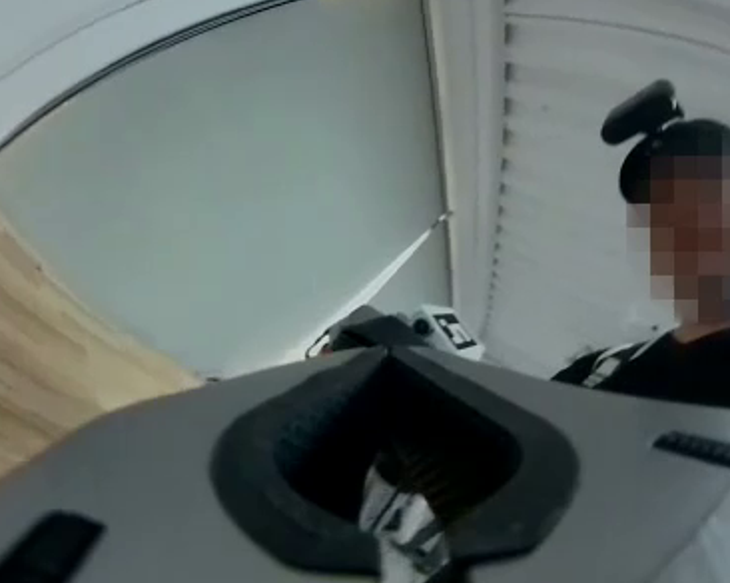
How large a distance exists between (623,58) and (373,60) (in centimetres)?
123.2

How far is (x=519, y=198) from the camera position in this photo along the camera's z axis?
1985 mm

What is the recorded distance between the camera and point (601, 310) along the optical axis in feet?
7.341

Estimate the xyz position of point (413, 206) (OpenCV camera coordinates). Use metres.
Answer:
(0.312, -0.529, 1.832)

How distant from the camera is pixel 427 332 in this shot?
1.020 feet

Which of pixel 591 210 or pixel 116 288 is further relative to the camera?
pixel 591 210

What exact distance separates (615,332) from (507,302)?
111.6 cm

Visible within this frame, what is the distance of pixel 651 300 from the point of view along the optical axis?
179.5 cm

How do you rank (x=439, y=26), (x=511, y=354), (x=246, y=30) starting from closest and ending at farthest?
(x=246, y=30), (x=439, y=26), (x=511, y=354)

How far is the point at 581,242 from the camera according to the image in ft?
6.191

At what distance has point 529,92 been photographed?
1321 mm

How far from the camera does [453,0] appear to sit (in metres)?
0.950

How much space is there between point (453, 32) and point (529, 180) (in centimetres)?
114.3

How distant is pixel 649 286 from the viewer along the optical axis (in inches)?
68.00

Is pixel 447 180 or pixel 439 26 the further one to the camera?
pixel 447 180

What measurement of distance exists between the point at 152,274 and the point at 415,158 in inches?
56.20

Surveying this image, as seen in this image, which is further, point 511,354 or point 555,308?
point 511,354

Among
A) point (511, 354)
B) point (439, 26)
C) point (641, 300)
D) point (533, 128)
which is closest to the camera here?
point (439, 26)

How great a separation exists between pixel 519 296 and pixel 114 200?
316.9 cm

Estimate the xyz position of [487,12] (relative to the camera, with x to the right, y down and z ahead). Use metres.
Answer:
(0.605, -1.304, 0.963)

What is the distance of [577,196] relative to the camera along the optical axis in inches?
64.22

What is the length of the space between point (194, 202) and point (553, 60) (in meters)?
1.820

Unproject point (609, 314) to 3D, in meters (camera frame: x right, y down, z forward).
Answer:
(2.061, 0.322, 2.201)
